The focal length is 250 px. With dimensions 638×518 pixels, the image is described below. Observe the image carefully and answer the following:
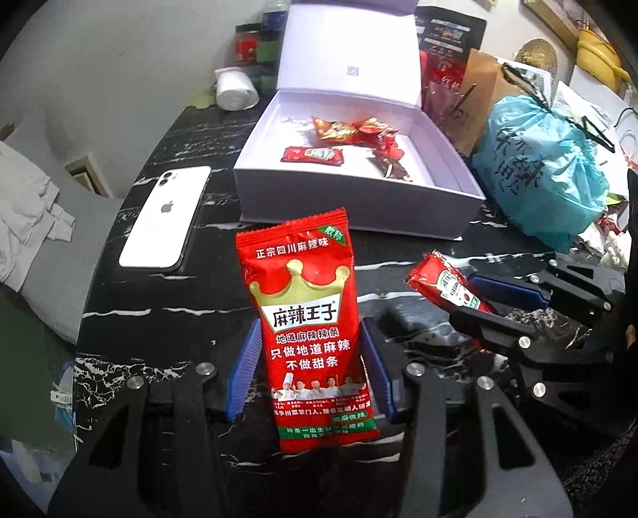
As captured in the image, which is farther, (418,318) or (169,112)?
(169,112)

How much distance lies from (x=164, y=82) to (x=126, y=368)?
67.1 cm

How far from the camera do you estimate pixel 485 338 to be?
10.3 centimetres

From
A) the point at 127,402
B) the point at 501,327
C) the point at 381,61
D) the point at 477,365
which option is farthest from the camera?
the point at 381,61

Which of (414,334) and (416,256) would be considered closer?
(414,334)

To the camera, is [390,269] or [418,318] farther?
[390,269]

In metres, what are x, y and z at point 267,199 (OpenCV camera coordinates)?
(-0.038, -0.050, 0.205)

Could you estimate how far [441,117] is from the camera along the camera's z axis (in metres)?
0.33

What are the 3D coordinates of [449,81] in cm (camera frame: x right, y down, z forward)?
(25.4, -32.3, 31.2)

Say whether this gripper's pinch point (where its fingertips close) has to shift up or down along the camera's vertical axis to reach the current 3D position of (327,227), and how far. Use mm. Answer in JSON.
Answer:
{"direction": "up", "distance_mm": 49}

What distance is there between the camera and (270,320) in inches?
4.46

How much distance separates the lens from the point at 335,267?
0.12 meters

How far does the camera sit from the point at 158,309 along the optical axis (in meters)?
0.17

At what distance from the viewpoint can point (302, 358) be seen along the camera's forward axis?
11.0cm

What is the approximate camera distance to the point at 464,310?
0.392 feet

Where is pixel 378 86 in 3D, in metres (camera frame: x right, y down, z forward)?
(0.103, -0.264, 0.302)

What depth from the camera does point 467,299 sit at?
13.4 centimetres

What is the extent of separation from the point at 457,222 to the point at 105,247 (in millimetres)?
373

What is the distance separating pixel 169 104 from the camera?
1.621 ft

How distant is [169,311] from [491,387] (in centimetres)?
20.8

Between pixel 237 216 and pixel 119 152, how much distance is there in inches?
28.18

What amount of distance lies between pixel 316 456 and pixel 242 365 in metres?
0.10

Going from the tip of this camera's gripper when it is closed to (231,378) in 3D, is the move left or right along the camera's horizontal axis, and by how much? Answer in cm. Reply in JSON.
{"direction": "left", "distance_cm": 2.6}

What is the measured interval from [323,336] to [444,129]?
434 millimetres

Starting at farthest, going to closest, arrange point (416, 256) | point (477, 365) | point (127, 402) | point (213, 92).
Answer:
point (213, 92) → point (416, 256) → point (477, 365) → point (127, 402)

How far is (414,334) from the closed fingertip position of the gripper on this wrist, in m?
0.10

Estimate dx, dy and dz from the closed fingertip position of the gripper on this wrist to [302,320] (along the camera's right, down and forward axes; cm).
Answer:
(-0.4, -0.5, -1.8)
